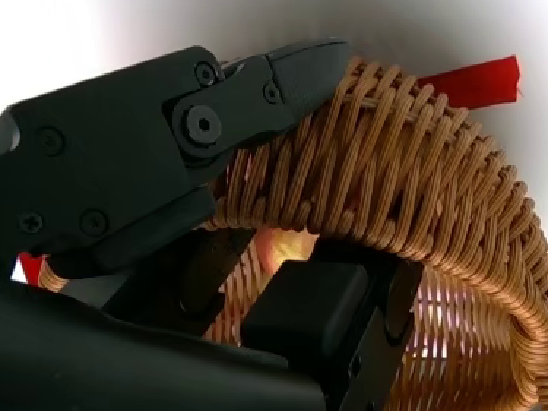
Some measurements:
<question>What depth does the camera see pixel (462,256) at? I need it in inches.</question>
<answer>around 5.2 inches</answer>
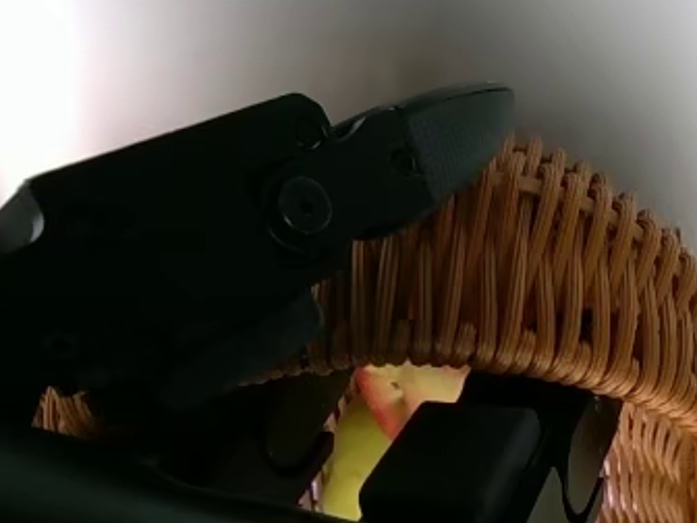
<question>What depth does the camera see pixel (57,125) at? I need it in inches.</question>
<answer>around 9.8 inches</answer>
